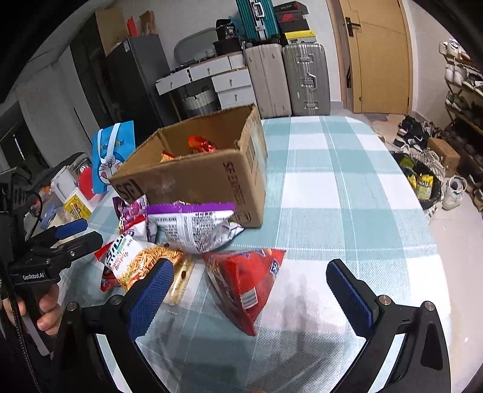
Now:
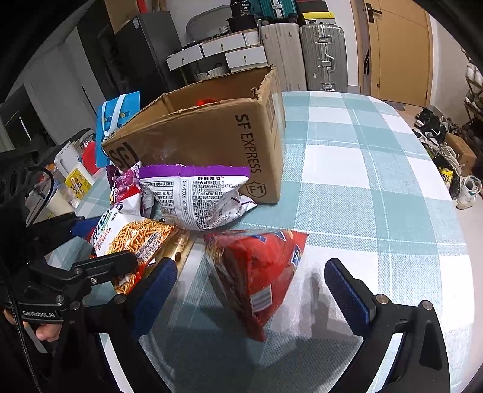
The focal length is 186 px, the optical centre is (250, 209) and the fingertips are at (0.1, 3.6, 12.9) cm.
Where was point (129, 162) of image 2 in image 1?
[135, 195]
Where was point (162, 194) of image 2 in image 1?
[168, 227]
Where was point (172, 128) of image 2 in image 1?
[172, 170]
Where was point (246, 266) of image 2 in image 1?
[237, 273]
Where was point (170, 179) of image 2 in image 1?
[173, 216]
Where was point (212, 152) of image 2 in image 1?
[205, 189]
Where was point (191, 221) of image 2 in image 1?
[192, 246]
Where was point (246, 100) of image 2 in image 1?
[230, 151]
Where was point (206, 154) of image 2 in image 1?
[200, 190]
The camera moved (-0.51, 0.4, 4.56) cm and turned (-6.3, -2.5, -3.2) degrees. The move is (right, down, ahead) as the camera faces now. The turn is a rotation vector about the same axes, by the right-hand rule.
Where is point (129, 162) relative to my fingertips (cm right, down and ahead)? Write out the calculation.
Match in image 1: (135, 195)
Lens distortion: too large to triangulate
Depth ≈ 19.4 cm
Right of the camera ≈ -15.3 cm
Down from the camera ≈ -5.9 cm
Offset = (right, down, depth) − fingertips = (-15.3, -5.9, 19.4) − (0.1, 3.6, 12.9) = (-15.4, -9.5, 6.5) cm
Between the fingers? no
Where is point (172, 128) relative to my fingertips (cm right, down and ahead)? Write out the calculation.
Match in image 1: (172, 170)
Lens distortion: too large to triangulate
Depth ≈ 14.4 cm
Right of the camera ≈ -6.9 cm
Down from the camera ≈ -7.2 cm
Offset = (right, down, depth) − fingertips = (-6.9, -7.2, 14.4) − (0.1, 3.6, 12.9) = (-7.0, -10.8, 1.5) cm
Between the fingers? no
